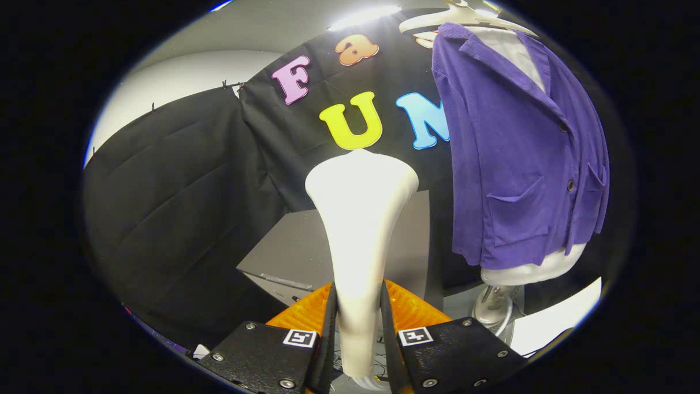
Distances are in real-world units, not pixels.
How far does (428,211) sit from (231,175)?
102.6cm

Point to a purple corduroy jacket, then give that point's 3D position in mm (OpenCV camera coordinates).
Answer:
[512, 155], at (268, -83, 221)

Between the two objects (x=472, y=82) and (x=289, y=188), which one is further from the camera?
(x=289, y=188)

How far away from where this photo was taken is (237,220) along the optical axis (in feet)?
3.095

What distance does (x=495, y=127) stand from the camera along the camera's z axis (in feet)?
0.711

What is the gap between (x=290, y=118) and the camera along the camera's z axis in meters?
0.937

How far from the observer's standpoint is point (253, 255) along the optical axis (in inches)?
20.28

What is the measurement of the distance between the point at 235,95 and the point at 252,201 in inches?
33.60

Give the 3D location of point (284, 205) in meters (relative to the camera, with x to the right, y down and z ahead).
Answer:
(-0.415, 0.062, 1.148)

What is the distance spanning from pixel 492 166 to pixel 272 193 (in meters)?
1.114

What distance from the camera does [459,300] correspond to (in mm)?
836

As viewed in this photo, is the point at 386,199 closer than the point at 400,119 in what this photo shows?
Yes

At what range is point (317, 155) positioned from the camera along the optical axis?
3.298ft

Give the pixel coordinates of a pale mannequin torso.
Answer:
[529,271]

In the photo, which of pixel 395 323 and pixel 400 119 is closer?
pixel 395 323

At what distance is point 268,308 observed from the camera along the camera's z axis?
967mm

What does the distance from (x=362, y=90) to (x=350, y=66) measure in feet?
0.579

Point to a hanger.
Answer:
[460,17]

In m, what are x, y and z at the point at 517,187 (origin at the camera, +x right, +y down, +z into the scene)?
(0.293, -0.023, 0.236)

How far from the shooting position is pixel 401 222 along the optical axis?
39.0cm
